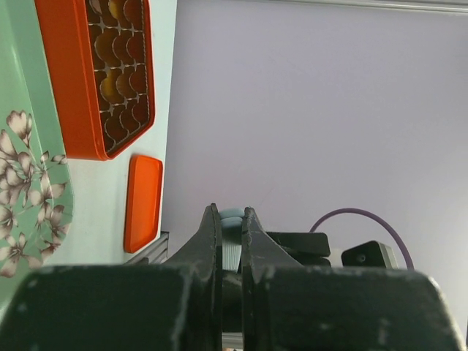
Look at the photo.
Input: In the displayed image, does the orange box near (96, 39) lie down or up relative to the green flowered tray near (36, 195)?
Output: up
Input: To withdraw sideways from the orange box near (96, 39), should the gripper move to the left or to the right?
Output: right
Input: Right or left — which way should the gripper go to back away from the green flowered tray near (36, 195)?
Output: right
